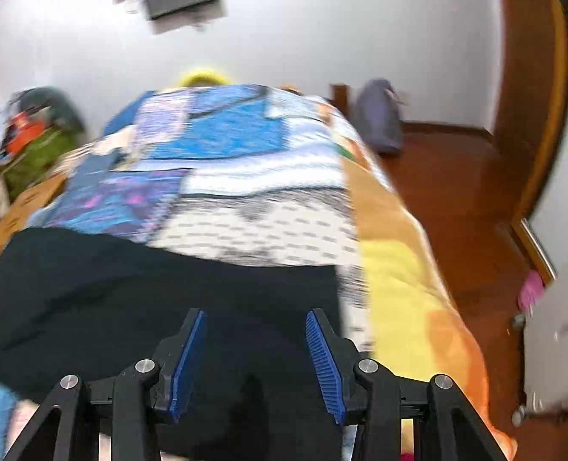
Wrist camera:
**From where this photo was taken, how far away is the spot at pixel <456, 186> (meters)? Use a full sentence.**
Seen from the camera, the spot at pixel <456, 186> lies at a depth of 1.166 m.

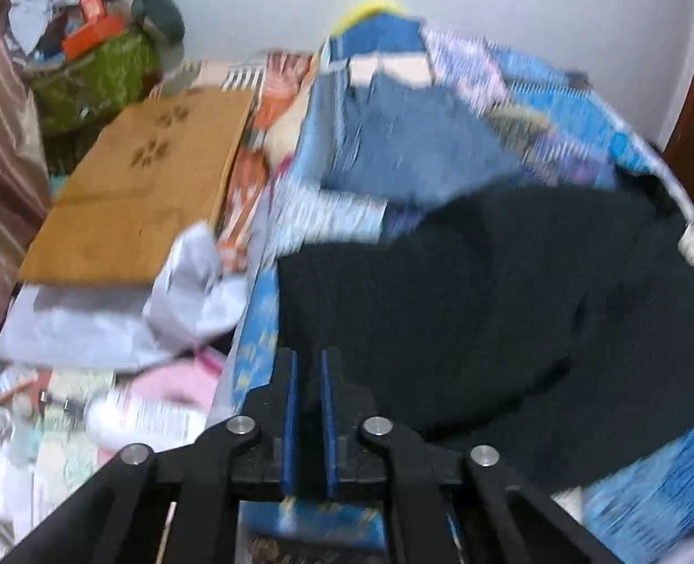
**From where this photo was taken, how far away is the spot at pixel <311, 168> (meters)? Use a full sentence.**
Seen from the camera, the spot at pixel <311, 168> lies at a depth of 0.399 m.

